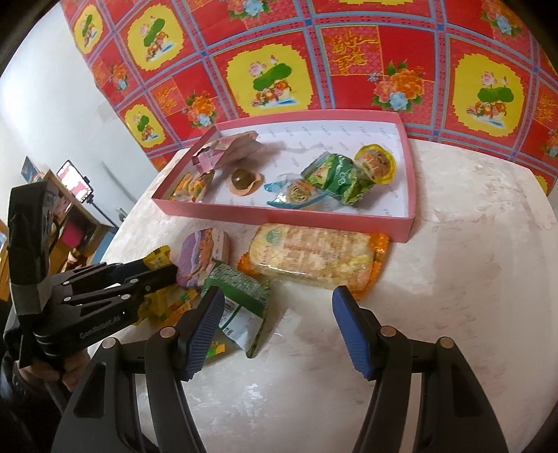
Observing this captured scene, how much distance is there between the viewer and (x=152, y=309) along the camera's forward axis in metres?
0.162

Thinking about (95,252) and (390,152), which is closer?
(390,152)

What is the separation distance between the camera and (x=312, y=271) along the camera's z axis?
139 mm

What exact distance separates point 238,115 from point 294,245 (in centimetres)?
24.6

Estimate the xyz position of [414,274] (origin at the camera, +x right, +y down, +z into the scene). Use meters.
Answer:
(0.099, 0.030, 0.134)

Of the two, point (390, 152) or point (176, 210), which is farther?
point (176, 210)

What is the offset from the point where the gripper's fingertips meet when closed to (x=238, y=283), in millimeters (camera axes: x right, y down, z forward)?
(-29, -3, 11)

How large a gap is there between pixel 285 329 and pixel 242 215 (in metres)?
0.104

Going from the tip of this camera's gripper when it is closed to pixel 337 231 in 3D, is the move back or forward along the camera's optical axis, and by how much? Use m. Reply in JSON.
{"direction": "forward", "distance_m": 0.021}

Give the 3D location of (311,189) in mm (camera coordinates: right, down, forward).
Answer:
(27, -37, 175)

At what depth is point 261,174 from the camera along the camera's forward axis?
0.788ft

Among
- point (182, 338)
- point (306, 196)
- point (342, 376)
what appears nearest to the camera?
point (182, 338)

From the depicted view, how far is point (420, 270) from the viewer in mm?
134

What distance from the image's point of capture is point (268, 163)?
0.250 meters

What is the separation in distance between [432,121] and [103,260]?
0.508 metres

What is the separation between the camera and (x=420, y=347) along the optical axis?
2.43 inches

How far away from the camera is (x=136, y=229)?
259mm

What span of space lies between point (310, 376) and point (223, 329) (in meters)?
0.065

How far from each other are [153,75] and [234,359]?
0.406m

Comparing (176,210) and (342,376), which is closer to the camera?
(342,376)

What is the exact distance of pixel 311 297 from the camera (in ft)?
0.484

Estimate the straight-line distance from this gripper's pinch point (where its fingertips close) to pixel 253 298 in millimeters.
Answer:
19

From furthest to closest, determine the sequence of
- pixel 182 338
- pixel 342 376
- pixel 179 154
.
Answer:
1. pixel 179 154
2. pixel 342 376
3. pixel 182 338

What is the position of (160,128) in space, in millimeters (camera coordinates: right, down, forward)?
(-238, -208, 341)

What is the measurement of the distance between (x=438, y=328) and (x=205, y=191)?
268 mm

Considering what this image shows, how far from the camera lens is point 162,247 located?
0.188m

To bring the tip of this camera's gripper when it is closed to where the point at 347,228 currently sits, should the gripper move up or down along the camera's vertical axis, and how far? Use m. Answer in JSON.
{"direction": "up", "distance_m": 0.040}
